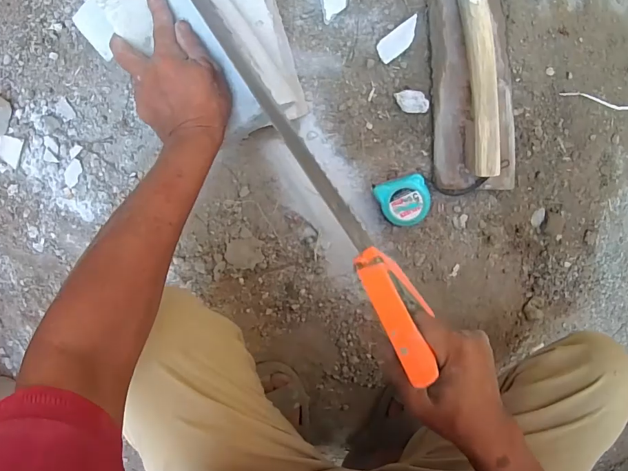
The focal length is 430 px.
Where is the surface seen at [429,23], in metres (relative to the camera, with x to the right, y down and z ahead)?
(0.151, -0.270, 0.478)

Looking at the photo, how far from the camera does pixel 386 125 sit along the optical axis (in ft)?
1.760

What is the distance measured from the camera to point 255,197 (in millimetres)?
587

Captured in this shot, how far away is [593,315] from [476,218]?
12.07 inches

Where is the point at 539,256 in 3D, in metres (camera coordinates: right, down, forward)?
(0.342, 0.029, 0.576)

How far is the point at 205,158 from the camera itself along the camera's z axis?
1.193ft

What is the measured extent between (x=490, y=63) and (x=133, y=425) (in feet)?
1.803

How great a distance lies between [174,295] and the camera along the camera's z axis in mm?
375

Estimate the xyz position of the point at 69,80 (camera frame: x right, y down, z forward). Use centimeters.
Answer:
(-36.7, -24.2, 53.6)

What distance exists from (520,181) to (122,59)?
1.701ft

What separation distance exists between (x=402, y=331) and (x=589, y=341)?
0.806ft

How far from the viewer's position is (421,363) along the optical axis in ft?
0.986

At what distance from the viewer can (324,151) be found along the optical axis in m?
0.554

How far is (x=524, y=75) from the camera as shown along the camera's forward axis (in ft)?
1.601

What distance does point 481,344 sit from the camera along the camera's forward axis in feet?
1.014

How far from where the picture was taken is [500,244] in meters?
0.572
